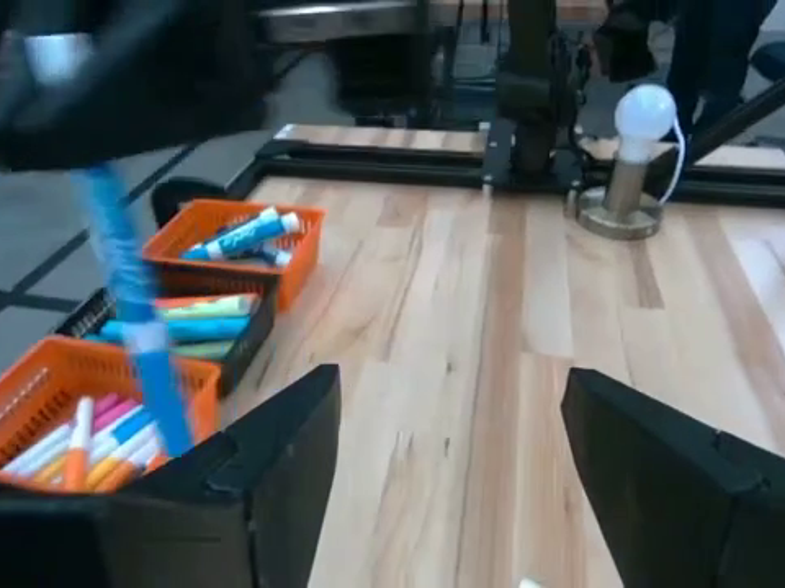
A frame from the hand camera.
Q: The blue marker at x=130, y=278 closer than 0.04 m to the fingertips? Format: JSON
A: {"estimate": false}
